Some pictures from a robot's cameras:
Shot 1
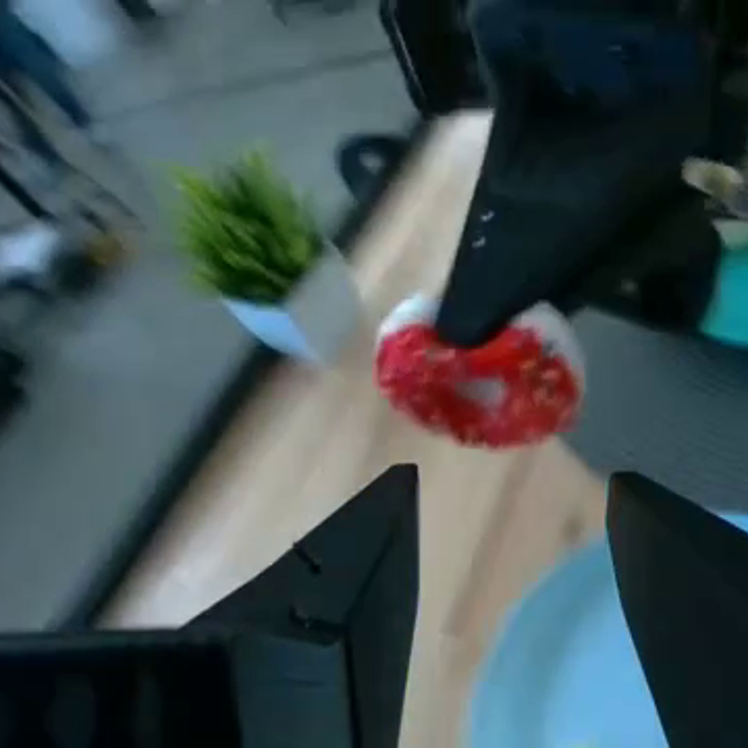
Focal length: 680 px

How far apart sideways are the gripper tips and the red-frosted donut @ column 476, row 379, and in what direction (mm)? left by 7 millimetres
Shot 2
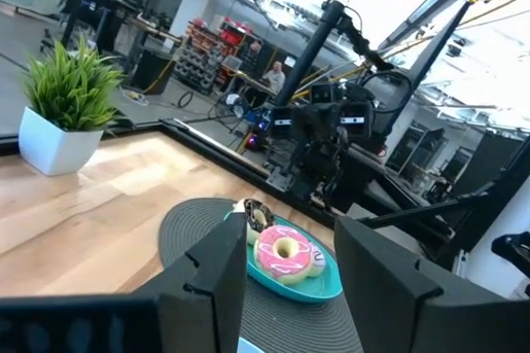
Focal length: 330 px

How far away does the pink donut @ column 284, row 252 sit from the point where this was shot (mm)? about 491 millimetres
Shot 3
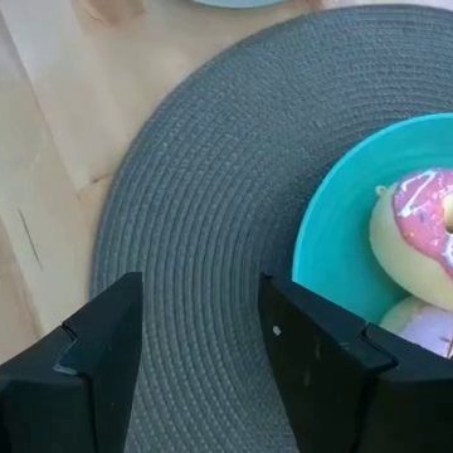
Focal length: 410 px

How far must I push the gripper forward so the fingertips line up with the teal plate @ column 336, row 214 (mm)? about 118 millimetres
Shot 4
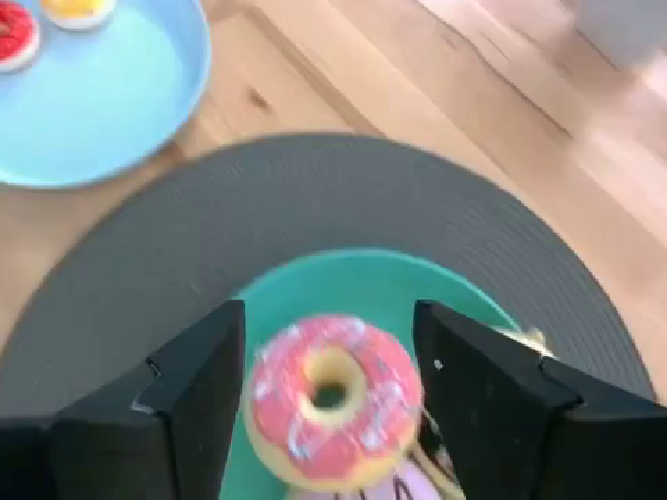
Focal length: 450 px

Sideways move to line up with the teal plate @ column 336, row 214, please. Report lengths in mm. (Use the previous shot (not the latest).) right by 81 millimetres
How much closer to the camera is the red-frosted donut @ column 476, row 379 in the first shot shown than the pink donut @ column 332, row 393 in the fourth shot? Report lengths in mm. 69 millimetres
